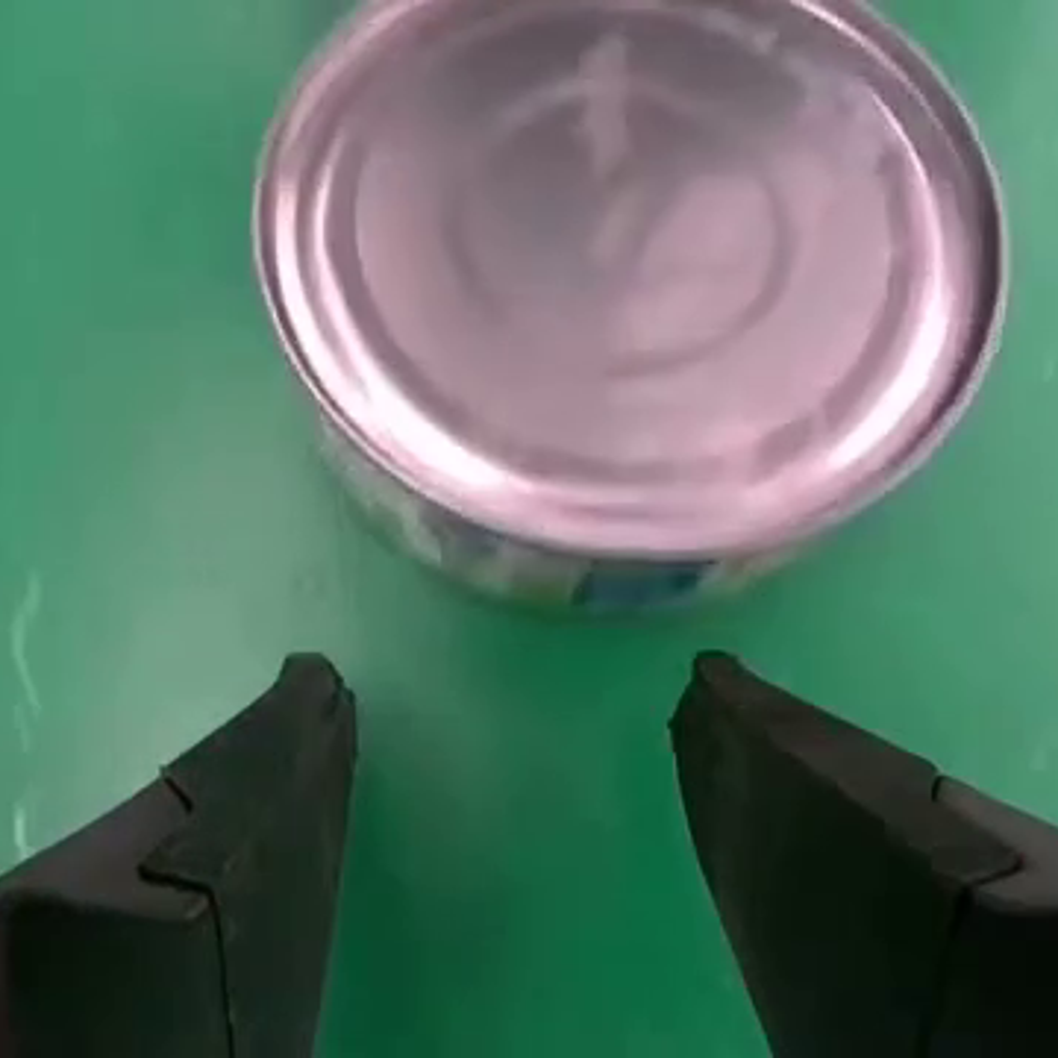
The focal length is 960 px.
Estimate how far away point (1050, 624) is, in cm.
12.6
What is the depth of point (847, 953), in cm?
7.0
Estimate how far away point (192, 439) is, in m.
0.14
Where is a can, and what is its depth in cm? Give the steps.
Location: (630, 280)
Endpoints: (268, 304), (1003, 304)
Span in pixels = 1003 − 268 = 735 px
Physical span ≈ 7.2 cm
Distance from the camera = focal length × physical span / span in pixels = 960 × 7.2 / 735 = 9.4 cm
